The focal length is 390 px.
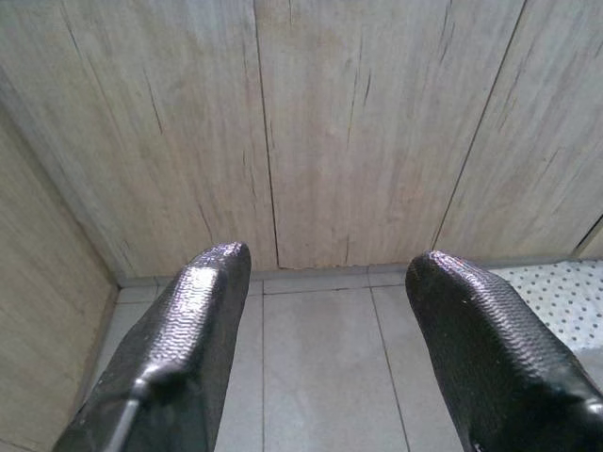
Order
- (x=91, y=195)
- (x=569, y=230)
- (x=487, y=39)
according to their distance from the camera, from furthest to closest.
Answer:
1. (x=569, y=230)
2. (x=91, y=195)
3. (x=487, y=39)

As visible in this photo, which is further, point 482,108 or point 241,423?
point 241,423

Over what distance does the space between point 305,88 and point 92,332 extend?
0.69m

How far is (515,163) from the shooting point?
75.2cm

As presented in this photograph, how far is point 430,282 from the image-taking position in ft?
0.30

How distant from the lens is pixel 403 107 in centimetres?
63.8

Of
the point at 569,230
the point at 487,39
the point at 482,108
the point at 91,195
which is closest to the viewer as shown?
the point at 487,39

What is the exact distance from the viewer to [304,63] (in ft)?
1.88

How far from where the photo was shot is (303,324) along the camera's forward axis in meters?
0.89

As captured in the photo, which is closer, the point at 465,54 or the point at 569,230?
the point at 465,54

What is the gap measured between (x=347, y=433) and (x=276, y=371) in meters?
0.19

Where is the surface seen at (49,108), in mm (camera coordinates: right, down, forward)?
(-406, -190, 609)

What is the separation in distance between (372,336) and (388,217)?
0.908 feet

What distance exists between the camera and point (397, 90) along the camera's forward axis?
2.018 feet

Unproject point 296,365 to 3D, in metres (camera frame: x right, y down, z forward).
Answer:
(-0.012, 0.307, 0.836)

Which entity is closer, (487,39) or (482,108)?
(487,39)

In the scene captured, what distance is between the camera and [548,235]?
935 mm

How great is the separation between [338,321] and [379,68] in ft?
1.86

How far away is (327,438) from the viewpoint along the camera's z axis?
749 mm

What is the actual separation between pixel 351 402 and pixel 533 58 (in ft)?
2.33

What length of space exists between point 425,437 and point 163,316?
2.773 feet

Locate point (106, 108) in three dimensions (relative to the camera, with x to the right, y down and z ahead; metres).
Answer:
(-0.316, -0.191, 0.613)

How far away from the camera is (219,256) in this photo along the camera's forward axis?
8.4cm
